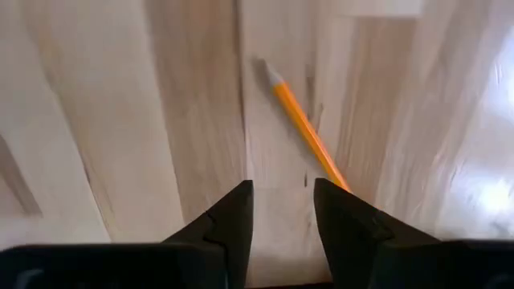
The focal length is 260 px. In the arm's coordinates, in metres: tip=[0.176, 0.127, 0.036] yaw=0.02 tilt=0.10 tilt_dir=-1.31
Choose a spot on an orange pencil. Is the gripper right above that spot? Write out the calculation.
Orange pencil: at (303, 133)
Where the gripper would land: (278, 142)
Gap right in the picture: about 0.014 m
Gap up in the picture: about 0.006 m
Picture right, in the arm's axes = (cos(yaw), sin(yaw)) = (cos(0.02), sin(0.02)) = (1.000, 0.020)
Picture up, in the arm's axes = (-sin(yaw), cos(yaw)) = (-0.020, 1.000)
Move = gap right * picture right + gap up * picture up = 0.014 * (1.000, 0.020) + 0.006 * (-0.020, 1.000) = (0.014, 0.006) m
Target = tip + move = (0.176, 0.127) + (0.014, 0.006) = (0.190, 0.133) m
Length of the move = sqrt(0.014^2 + 0.006^2) = 0.015 m
Lined up (within 0.02 m)? 0.015 < 0.02, so yes
